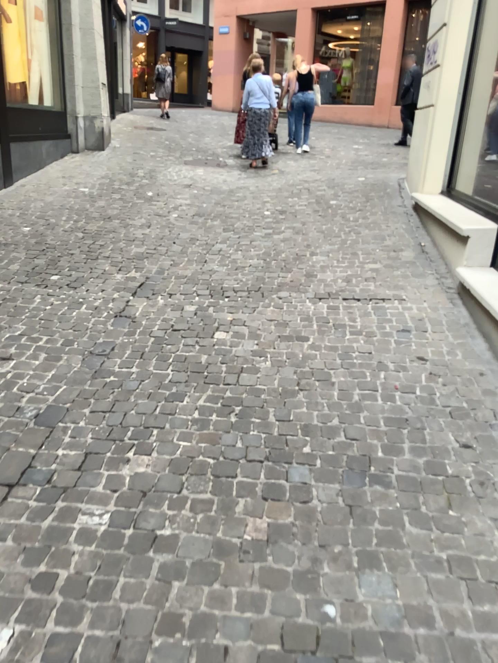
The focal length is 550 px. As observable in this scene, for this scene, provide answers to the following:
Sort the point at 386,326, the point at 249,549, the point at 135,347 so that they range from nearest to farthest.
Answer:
the point at 249,549
the point at 135,347
the point at 386,326

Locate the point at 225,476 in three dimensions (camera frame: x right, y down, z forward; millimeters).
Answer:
(-88, 604, 2168)

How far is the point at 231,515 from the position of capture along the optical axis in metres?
1.97

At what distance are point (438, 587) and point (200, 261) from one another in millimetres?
3295

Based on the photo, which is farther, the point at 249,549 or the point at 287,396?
the point at 287,396

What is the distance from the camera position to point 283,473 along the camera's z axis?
85.9 inches

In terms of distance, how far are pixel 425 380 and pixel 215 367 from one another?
3.64ft

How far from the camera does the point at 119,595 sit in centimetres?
165

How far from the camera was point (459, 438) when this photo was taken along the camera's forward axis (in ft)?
7.87

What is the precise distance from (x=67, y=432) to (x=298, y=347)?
138 cm

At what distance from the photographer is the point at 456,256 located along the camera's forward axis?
417 centimetres

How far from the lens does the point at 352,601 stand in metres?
1.65

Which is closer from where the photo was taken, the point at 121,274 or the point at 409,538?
the point at 409,538

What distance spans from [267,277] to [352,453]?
2157 millimetres

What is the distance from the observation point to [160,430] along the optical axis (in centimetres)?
246

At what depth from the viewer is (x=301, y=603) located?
1643 mm

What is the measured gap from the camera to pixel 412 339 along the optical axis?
3.27 metres

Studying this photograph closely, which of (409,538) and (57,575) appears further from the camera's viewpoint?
(409,538)

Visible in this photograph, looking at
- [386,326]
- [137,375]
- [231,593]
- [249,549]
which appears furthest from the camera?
[386,326]

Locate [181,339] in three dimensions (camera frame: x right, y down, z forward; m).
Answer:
(-0.40, 0.09, 3.29)

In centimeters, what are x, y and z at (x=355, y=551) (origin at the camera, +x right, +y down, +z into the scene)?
(36, 76, 183)

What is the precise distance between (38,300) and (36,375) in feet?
3.44

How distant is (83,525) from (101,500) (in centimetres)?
14
